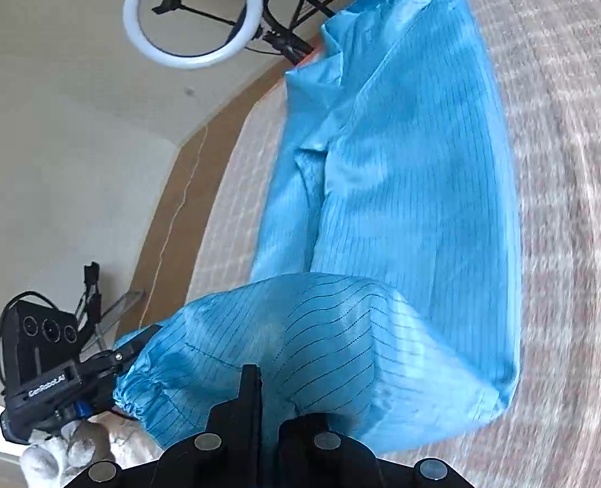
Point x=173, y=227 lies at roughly 207 cm from the camera.
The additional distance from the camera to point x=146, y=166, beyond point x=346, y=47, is 235 cm.
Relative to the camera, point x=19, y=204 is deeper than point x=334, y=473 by 193 cm.
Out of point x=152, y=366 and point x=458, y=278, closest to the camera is point x=152, y=366.
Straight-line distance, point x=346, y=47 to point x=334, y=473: 48 cm.
